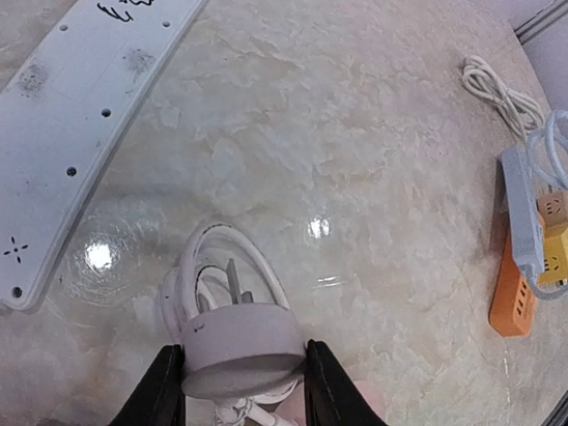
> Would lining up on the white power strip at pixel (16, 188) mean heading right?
no
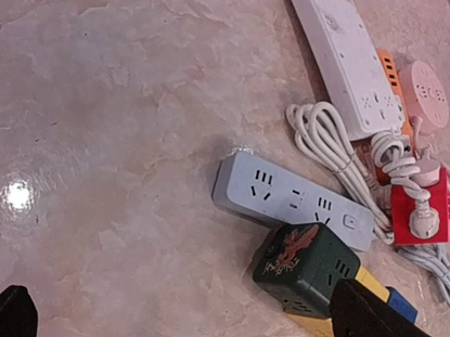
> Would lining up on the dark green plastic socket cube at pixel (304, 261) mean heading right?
yes
